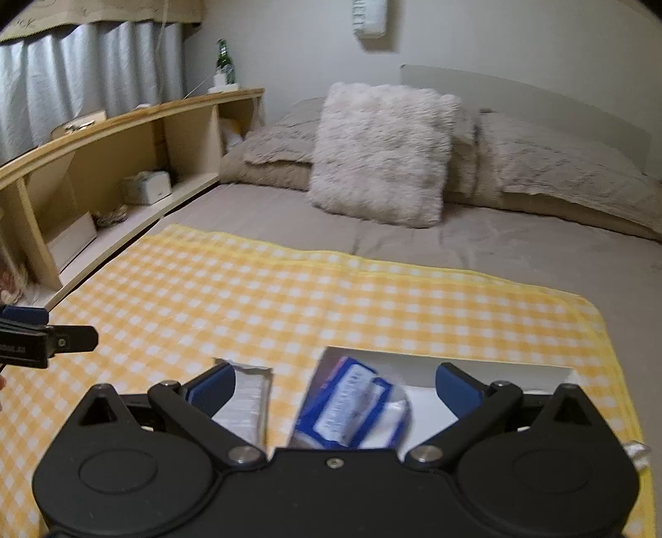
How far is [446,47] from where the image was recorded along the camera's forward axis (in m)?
0.878

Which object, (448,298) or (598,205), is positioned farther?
(598,205)

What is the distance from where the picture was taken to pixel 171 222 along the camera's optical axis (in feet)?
2.426

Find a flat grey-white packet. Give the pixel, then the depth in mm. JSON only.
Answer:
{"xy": [248, 399], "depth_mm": 314}

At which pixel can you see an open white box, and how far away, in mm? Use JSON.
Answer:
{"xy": [498, 370], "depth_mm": 312}

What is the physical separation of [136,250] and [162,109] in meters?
0.389

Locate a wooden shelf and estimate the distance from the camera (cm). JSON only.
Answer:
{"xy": [123, 157], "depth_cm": 81.1}

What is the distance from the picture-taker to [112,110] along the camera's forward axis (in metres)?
0.784

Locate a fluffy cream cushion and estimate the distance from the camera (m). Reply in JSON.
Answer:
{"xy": [381, 153], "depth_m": 0.698}

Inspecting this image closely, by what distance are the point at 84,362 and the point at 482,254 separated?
76.2 centimetres

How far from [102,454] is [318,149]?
0.836 metres

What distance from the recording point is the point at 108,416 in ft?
0.222

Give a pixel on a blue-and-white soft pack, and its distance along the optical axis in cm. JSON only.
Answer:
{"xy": [352, 407], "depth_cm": 27.0}

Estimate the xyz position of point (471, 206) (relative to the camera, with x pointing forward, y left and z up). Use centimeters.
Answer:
(82.7, -40.8, 18.7)

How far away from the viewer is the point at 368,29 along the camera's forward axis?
84.3 cm

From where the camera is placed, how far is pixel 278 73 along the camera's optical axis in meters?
1.098

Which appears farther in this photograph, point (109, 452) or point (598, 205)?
point (598, 205)

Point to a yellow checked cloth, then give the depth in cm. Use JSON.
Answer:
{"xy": [331, 299], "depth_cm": 50.5}

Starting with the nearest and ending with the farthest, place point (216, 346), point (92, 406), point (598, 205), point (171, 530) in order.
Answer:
point (171, 530), point (92, 406), point (216, 346), point (598, 205)

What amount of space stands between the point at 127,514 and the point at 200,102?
103.2 centimetres

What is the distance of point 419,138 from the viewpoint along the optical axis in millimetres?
670

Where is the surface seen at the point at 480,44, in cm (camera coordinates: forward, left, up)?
(82.7, -54.1, 84.8)

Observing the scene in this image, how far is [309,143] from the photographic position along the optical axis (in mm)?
860
